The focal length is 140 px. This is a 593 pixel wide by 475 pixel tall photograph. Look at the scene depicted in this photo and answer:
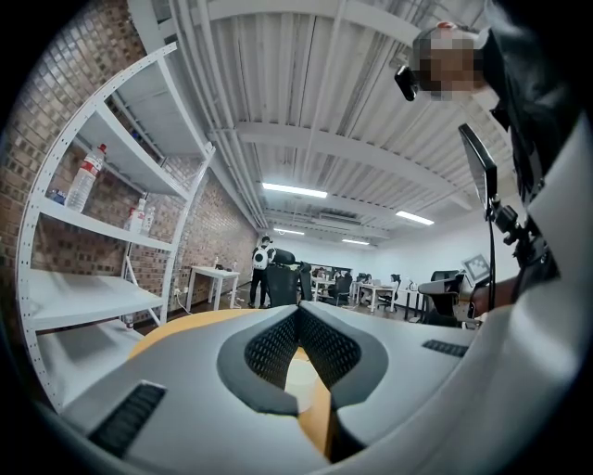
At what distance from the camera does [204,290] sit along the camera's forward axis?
223.8 centimetres

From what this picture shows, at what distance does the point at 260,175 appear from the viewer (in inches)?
116.52

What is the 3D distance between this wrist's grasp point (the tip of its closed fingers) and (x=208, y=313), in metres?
0.702

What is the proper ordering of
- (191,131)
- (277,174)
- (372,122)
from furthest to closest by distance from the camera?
(277,174) → (372,122) → (191,131)

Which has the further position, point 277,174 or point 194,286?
point 277,174

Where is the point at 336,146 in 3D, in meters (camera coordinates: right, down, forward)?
(0.526, -1.258, 1.710)

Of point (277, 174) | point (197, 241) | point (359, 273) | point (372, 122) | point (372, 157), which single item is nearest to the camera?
point (372, 122)

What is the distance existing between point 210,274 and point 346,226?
3.865 m

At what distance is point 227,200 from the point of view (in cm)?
274.4

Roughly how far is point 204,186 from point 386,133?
2.817 metres

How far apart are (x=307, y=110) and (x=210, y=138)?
56.27 inches

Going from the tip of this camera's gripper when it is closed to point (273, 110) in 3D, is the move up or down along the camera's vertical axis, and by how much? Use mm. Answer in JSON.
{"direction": "up", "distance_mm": 1735}

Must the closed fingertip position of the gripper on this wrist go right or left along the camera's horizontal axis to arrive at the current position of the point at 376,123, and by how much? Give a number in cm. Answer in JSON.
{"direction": "right", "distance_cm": 102.9}

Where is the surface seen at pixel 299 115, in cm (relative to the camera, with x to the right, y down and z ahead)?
(1.1, -162.1, 152.6)

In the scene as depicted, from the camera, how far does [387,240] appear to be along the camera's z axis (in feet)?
15.109

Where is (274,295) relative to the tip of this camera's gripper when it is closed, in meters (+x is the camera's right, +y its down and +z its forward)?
(-0.244, 0.523, 1.187)

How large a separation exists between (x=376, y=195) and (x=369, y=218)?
123.0 cm

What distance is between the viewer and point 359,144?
1.736m

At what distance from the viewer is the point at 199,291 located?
208.8 centimetres

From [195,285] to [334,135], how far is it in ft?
10.457

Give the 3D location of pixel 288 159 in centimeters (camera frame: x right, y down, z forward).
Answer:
(-18.8, -142.7, 237.4)

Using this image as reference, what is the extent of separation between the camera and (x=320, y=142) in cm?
169.3

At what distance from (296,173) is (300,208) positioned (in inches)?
62.04

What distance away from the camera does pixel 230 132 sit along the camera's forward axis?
1449 mm

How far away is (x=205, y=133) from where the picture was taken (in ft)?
4.920

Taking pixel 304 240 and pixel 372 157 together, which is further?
pixel 304 240
